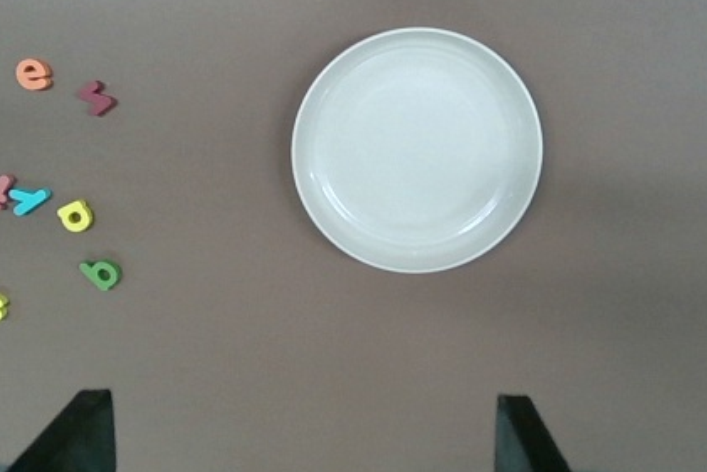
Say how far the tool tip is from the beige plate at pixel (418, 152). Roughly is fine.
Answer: 386 mm
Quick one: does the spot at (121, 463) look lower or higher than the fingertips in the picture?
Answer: lower
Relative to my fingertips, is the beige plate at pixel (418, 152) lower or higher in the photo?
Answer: higher
